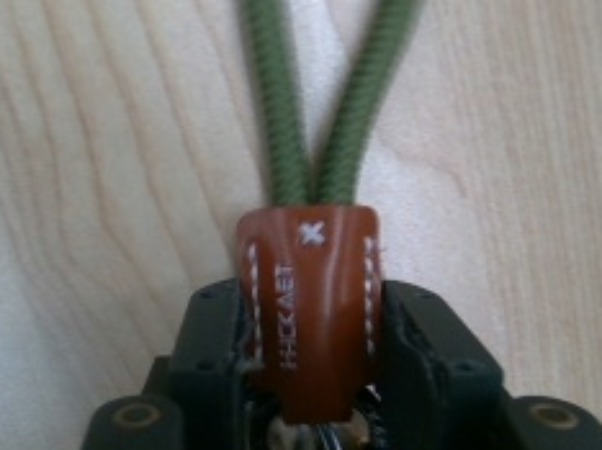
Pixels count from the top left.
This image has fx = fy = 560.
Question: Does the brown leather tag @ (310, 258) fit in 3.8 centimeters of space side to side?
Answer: Yes

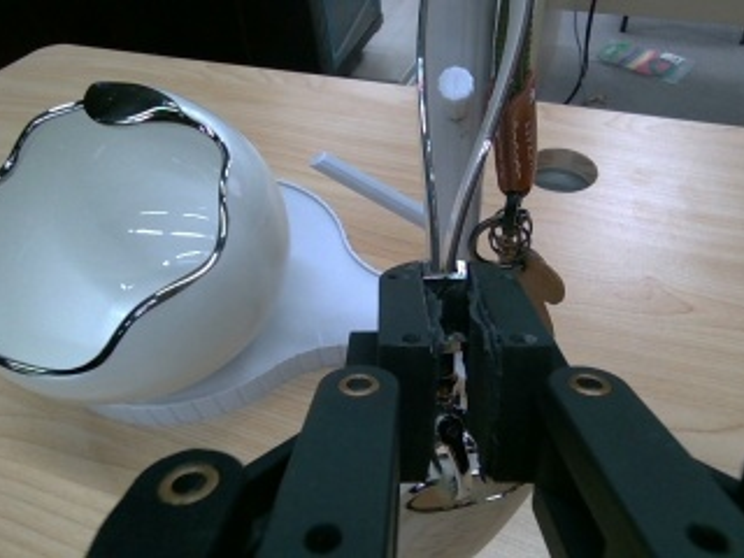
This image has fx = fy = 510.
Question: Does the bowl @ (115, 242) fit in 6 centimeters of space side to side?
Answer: No

